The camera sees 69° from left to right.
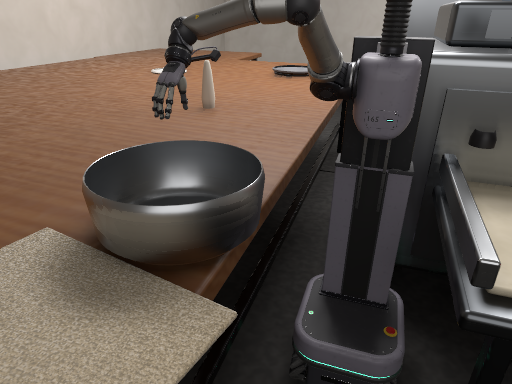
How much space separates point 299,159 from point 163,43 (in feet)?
16.216

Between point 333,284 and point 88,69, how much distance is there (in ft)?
9.064

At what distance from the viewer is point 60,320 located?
1.874 ft

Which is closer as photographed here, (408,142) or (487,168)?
(408,142)

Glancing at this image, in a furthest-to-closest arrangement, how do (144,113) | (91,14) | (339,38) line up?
(339,38) > (91,14) > (144,113)

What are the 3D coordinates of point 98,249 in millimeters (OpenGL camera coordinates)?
(-320, -117, -762)

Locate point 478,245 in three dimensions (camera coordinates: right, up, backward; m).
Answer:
(0.535, -0.129, -0.902)

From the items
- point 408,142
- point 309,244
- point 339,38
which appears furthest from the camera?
point 339,38

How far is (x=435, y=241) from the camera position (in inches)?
65.74

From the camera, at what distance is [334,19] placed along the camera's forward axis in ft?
22.115

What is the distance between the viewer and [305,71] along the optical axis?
2864 mm

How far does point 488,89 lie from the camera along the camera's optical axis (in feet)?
4.588

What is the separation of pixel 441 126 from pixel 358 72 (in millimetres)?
638

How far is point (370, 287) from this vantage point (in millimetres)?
1480

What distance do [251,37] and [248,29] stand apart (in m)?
0.155

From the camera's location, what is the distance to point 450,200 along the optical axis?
123.6cm

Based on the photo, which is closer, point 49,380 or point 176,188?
point 49,380

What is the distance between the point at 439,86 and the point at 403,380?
3.791 feet

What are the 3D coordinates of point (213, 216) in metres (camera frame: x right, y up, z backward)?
(-0.076, -0.044, -0.669)

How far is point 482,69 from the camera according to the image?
1.379m

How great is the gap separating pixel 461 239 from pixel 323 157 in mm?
1936

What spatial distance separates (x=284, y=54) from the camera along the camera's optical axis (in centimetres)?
726.6

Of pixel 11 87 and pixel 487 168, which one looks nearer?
pixel 487 168
